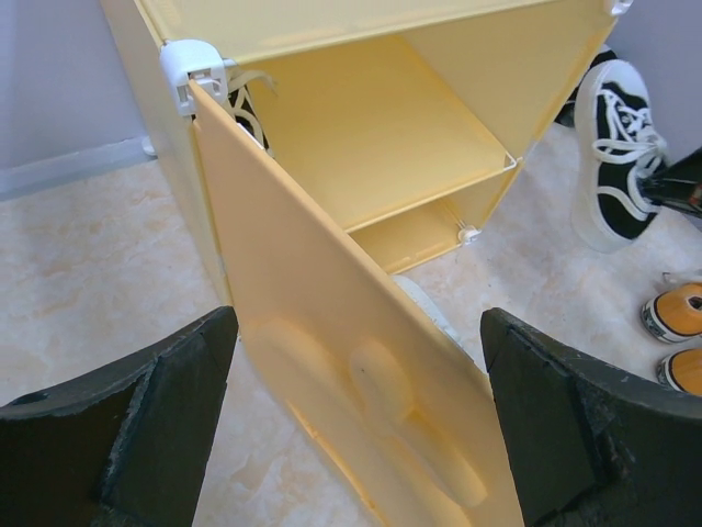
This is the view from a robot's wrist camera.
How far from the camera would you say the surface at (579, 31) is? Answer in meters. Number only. 0.347
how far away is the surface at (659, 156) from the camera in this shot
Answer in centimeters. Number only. 47.4
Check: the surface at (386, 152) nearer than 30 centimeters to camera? nope
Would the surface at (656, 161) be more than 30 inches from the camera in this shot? nope
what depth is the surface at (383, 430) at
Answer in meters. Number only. 0.232
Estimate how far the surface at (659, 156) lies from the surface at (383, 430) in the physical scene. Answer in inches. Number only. 18.0
